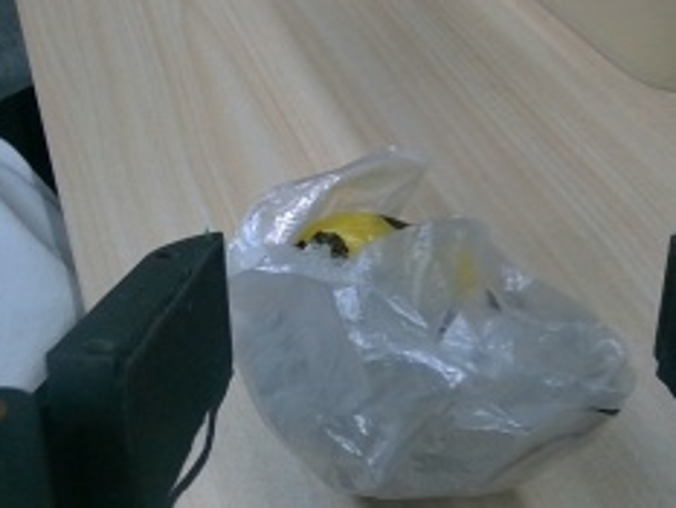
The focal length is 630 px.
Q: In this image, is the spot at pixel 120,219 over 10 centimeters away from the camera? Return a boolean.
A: True
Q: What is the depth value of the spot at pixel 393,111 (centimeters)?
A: 20.9 centimeters
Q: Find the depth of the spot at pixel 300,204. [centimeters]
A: 13.3 centimeters
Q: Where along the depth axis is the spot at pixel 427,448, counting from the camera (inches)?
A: 4.2 inches
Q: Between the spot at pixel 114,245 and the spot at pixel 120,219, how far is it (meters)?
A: 0.010 meters
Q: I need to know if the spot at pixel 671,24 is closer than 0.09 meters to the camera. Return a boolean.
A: False
